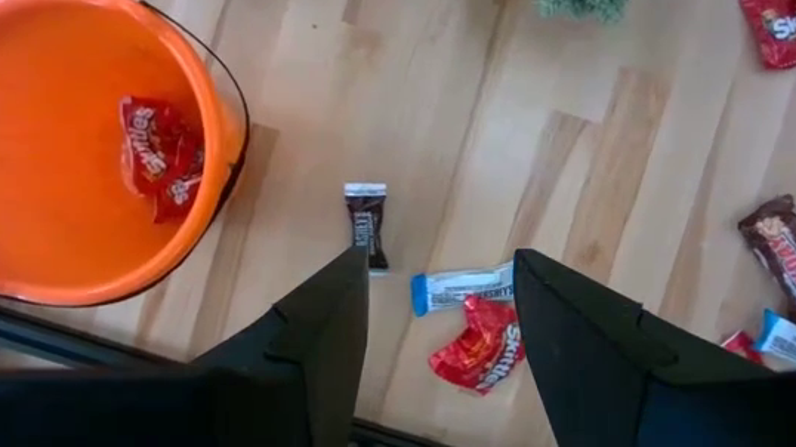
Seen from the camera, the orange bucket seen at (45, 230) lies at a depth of 28.9 cm.
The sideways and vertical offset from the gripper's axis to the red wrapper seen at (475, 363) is 4.6 cm to the right and 19.2 cm down.
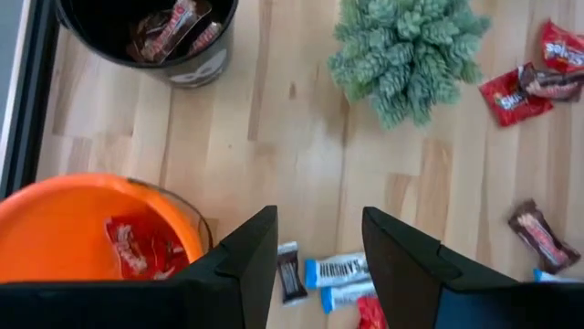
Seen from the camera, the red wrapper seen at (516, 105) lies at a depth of 38.0 cm.
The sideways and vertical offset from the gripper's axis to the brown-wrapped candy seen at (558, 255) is 31.6 cm to the right and 17.0 cm down.
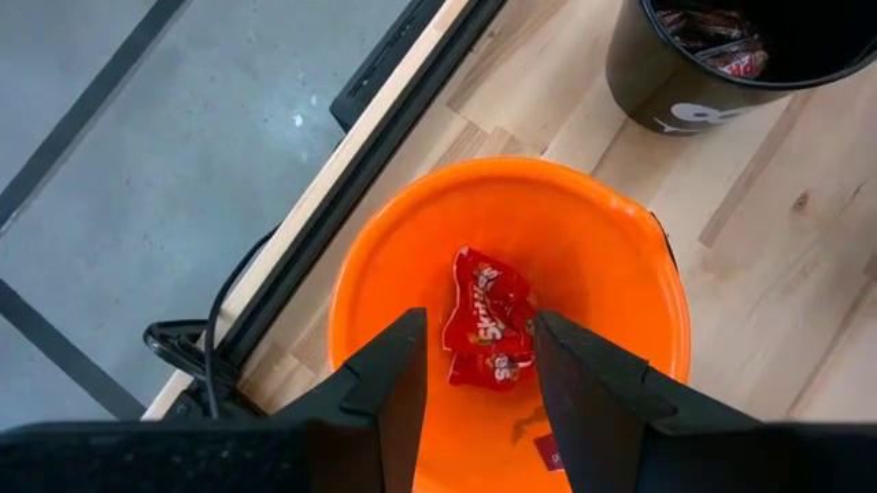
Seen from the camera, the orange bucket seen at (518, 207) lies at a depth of 24.5 cm.
